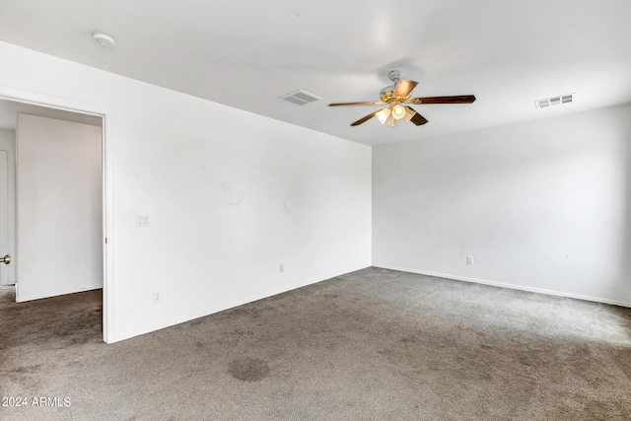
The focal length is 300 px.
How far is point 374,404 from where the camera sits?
76.1 inches

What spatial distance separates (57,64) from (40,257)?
305cm

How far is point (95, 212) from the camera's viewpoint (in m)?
4.65

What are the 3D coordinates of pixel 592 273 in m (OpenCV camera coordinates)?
(3.74, 0.85, 4.01)

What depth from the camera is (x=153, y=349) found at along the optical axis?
2.65 metres

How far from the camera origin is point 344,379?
2.22 meters

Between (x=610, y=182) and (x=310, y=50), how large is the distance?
14.0ft

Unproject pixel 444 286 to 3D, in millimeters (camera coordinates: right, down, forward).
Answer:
(2064, 1218, 4754)

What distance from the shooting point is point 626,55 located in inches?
98.3

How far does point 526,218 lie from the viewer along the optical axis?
447 cm

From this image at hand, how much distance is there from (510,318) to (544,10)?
9.96ft

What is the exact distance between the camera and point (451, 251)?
5215 mm

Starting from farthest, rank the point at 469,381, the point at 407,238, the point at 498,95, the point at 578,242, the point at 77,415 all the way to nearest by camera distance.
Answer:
1. the point at 407,238
2. the point at 578,242
3. the point at 498,95
4. the point at 469,381
5. the point at 77,415

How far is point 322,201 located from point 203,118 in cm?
239

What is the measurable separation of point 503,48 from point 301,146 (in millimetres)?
2946

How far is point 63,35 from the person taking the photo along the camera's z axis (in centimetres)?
221

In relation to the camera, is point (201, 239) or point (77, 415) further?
point (201, 239)

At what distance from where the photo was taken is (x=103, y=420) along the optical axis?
1.78 meters

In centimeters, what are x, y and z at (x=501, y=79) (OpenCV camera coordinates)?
(186, -131, 296)

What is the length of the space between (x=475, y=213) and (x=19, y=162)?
22.5 feet

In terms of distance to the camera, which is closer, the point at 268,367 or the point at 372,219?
the point at 268,367

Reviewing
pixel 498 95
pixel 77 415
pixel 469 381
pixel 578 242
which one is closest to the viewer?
pixel 77 415

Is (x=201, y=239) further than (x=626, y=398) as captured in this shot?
Yes
